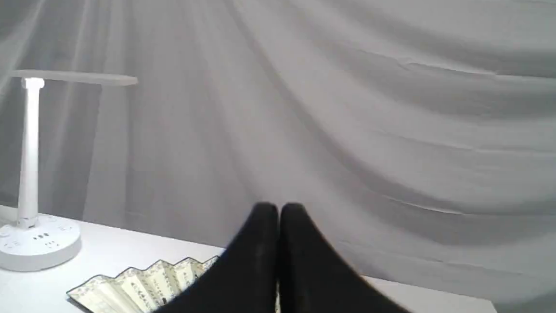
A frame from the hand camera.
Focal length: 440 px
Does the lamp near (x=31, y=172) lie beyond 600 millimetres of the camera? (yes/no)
Yes
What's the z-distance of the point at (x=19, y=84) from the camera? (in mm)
Approx. 1632 millimetres
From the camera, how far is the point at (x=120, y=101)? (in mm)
Approx. 1610 millimetres
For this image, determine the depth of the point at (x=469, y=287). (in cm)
Approx. 163.2 centimetres
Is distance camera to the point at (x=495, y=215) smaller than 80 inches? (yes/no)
Yes
